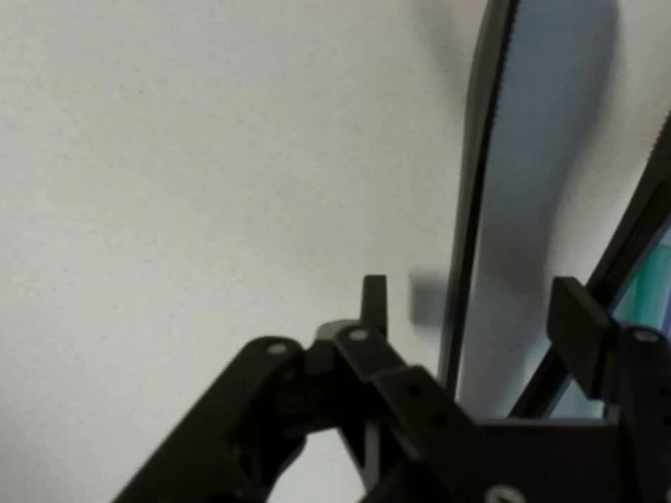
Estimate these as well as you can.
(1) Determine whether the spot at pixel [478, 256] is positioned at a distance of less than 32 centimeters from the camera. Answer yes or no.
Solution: Yes
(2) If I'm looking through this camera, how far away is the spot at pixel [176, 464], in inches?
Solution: 3.4 inches
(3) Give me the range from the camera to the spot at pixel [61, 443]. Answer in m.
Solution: 0.200 meters
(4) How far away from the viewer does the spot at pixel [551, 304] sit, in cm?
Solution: 16.4 centimeters
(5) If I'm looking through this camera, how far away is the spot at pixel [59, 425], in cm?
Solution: 19.7 centimeters
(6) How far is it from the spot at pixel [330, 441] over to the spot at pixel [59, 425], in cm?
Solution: 10.0 centimeters
